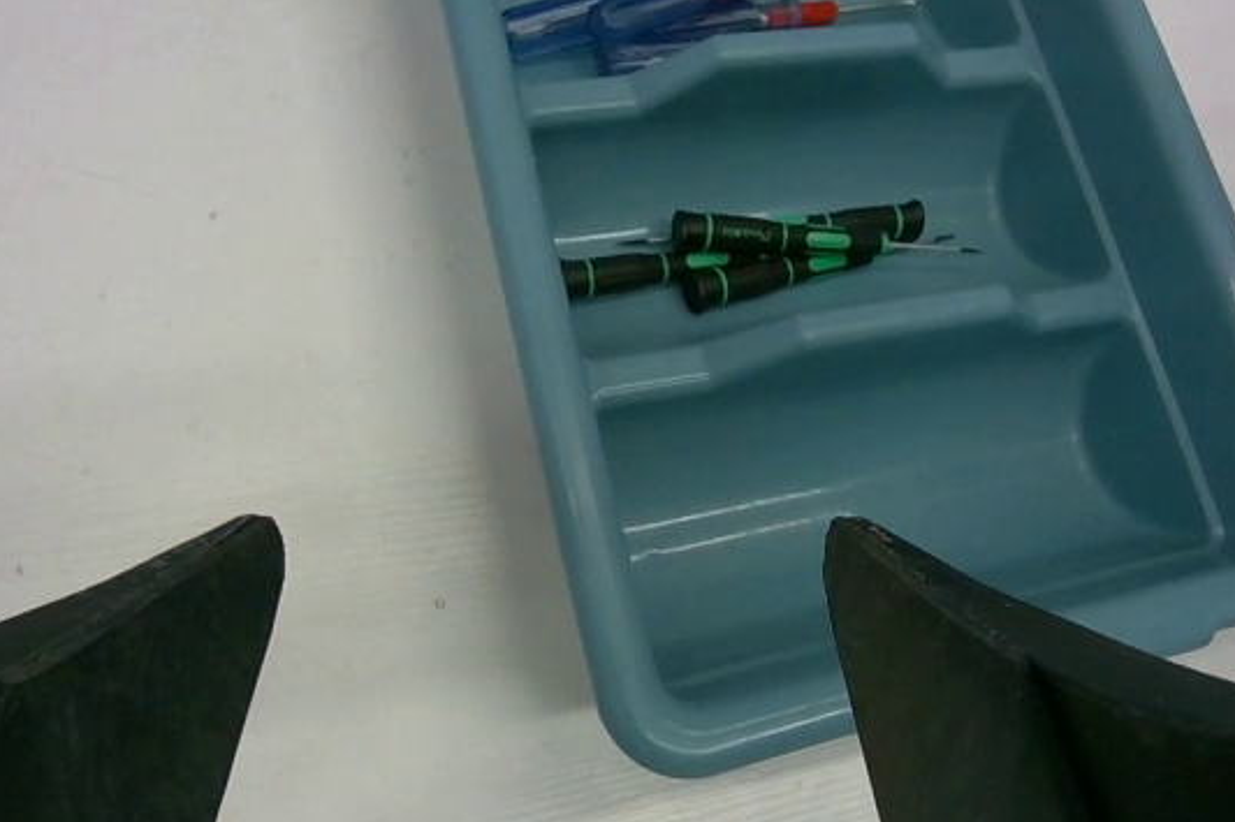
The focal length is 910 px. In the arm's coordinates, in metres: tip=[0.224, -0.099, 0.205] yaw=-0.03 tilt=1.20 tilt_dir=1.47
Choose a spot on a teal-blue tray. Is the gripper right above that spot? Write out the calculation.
Teal-blue tray: pixel (1076, 411)
Spot straight below the gripper: (472, 642)
Gap right in the picture ~ 0.267 m
Gap up in the picture ~ 0.104 m
Picture right, in the arm's axes = (cos(yaw), sin(yaw)) = (cos(-0.03), sin(-0.03)) = (1.000, -0.030)
Picture up, in the arm's axes = (-sin(yaw), cos(yaw)) = (0.030, 1.000)
Move = gap right * picture right + gap up * picture up = 0.267 * (1.000, -0.030) + 0.104 * (0.030, 1.000) = (0.270, 0.096) m
Target = tip + move = (0.224, -0.099) + (0.270, 0.096) = (0.494, -0.003) m
Distance to move = sqrt(0.270**2 + 0.096**2) = 0.287 m
Lined up (within 0.02 m)? 0.287 >= 0.02, so no
